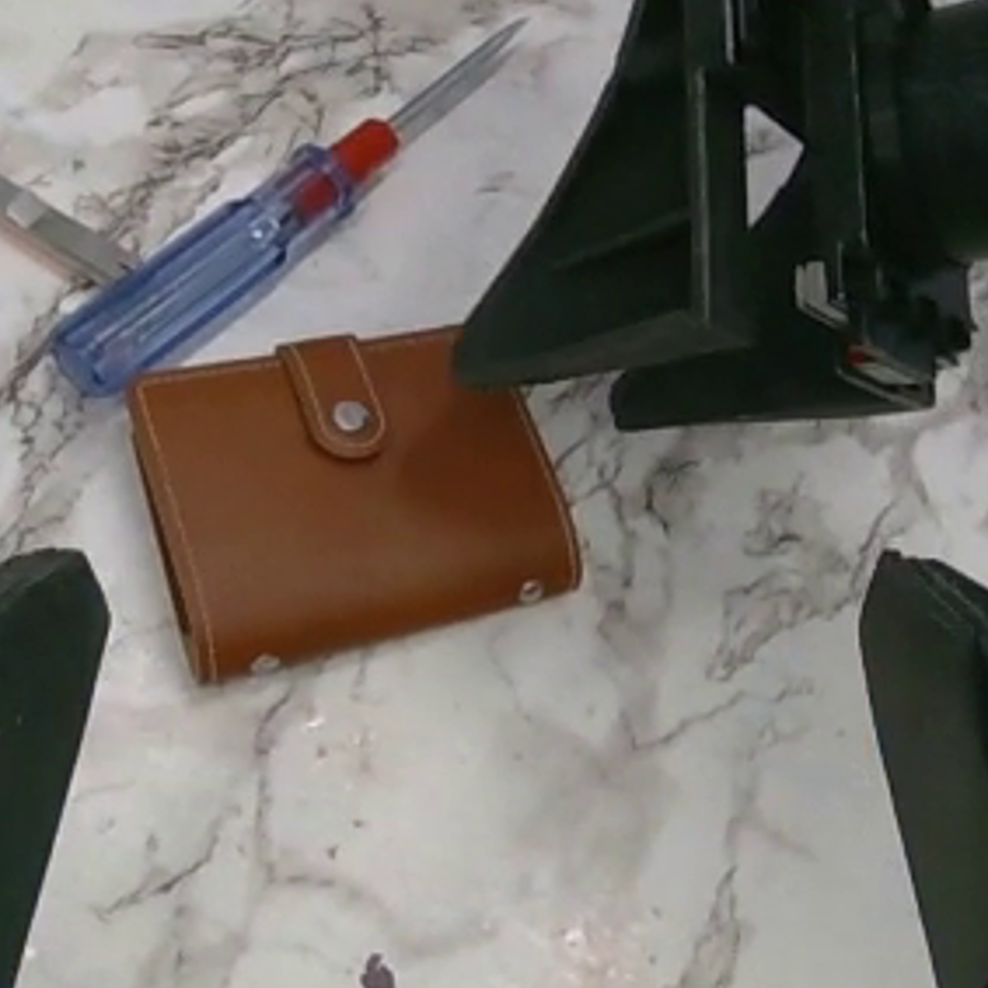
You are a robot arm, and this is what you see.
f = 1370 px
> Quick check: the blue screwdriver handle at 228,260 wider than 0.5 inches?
Yes.
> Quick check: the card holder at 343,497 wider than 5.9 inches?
No.
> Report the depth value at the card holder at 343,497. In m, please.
Roughly 0.344 metres from the viewpoint.
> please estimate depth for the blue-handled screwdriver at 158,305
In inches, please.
Looks like 13.9 inches.
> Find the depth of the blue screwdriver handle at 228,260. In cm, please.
Close to 36.4 centimetres.
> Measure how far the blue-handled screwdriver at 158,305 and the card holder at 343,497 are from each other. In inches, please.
Just about 2.7 inches.
